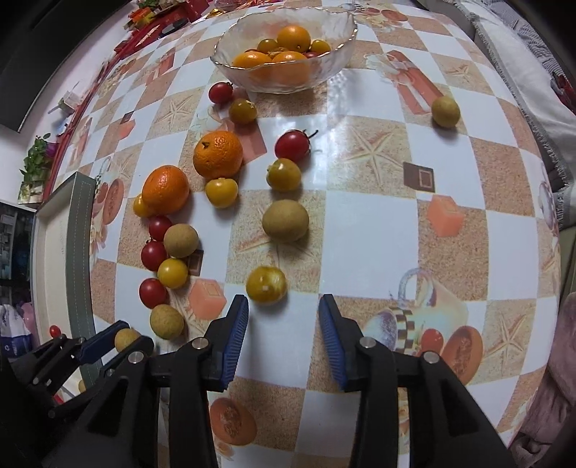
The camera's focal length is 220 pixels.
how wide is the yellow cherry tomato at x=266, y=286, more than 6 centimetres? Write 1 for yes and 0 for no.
0
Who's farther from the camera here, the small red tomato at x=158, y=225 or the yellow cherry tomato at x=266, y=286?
small red tomato
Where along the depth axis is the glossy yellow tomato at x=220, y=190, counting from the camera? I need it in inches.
5.4
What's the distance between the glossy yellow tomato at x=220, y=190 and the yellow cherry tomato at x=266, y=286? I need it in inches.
2.7
